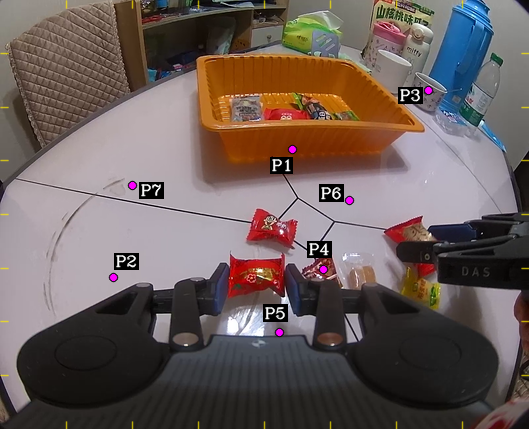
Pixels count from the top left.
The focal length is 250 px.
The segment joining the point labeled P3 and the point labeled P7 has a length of 58 cm.
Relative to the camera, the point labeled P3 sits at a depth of 40 cm.
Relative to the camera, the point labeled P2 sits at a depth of 19 cm.
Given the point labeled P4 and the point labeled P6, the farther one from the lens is the point labeled P6.
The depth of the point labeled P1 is 28 cm.
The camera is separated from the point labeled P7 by 25 cm.
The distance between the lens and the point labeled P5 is 17 cm.
